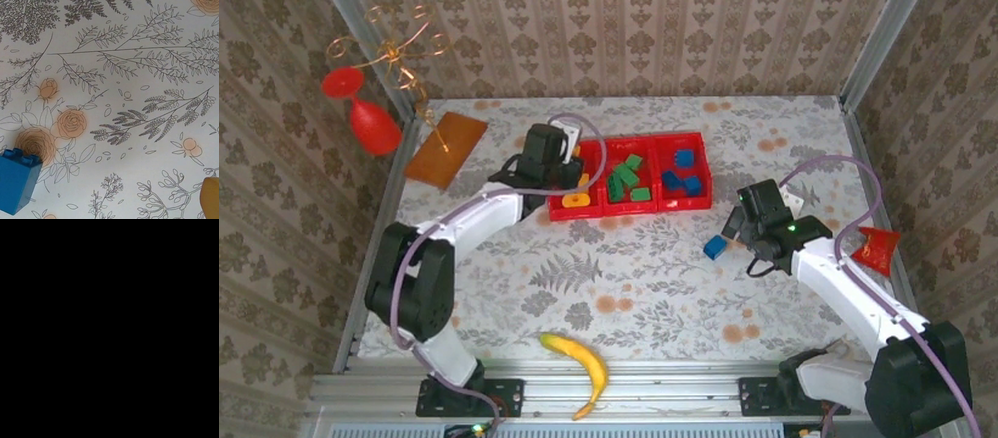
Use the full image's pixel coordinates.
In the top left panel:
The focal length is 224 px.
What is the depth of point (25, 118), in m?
0.21
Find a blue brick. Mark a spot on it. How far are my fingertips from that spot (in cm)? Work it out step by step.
Where the fingertips would meet: at (90, 190), depth: about 9.3 cm
Blue brick: at (12, 182), depth: about 17.2 cm
Ahead = object depth - fingertip depth = 17.2 - 9.3 = 7.9 cm
Right of the fingertips: about -5.9 cm
Down from the fingertips: about 2.4 cm
Straight-line distance = sqrt(ahead^2 + right^2 + down^2) = sqrt(7.9^2 + (-5.9)^2 + 2.4^2) = 10.1 cm
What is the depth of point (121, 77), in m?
0.20
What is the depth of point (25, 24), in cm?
22.0
